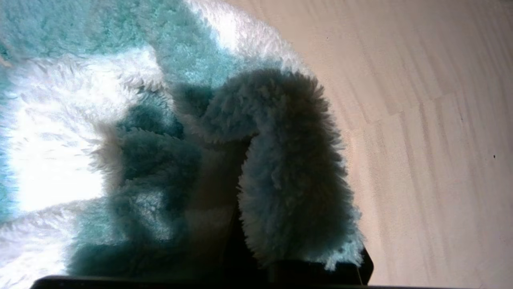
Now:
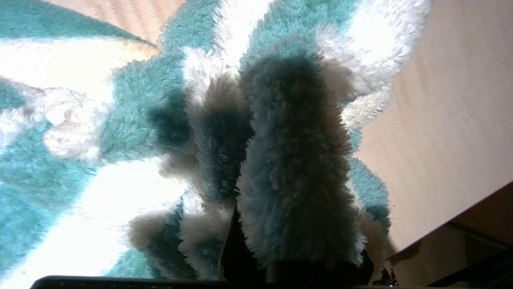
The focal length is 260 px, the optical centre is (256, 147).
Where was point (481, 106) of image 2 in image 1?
[490, 272]
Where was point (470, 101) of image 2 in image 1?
[482, 268]
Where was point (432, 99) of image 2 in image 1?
[454, 266]
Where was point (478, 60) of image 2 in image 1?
[488, 234]
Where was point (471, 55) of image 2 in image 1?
[483, 230]
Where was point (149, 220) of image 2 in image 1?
out of view
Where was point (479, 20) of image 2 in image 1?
[489, 203]
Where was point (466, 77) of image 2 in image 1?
[479, 247]
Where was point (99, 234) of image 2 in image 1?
out of view
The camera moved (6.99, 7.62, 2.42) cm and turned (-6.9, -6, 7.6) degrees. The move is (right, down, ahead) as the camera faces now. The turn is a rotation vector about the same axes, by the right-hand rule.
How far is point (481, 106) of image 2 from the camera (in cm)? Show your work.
Match in image 1: (490, 272)
Lens distortion: small
With the camera's turn undone = (490, 272) rotated by (6.9, 6, -7.6) degrees = (546, 212)
Parallax in y = 212 − 106 = 106 px
Pixels from centre = 212 − 147 = 65 px
Depth = (focal length × move down − pixels from centre × move ahead) / parallax = (260 × 7.62 − 65 × 2.42) / 106 = (1981.2 − 157.3) / 106 = 1823.9 / 106 = 17.2 cm
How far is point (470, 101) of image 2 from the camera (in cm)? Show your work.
Match in image 1: (482, 268)
Lens distortion: small
With the camera's turn undone = (482, 268) rotated by (6.9, 6, -7.6) degrees = (537, 208)
Parallax in y = 208 − 101 = 107 px
Pixels from centre = 208 − 147 = 61 px
Depth = (focal length × move down − pixels from centre × move ahead) / parallax = (260 × 7.62 − 61 × 2.42) / 107 = (1981.2 − 147.62) / 107 = 1833.58 / 107 = 17.1 cm
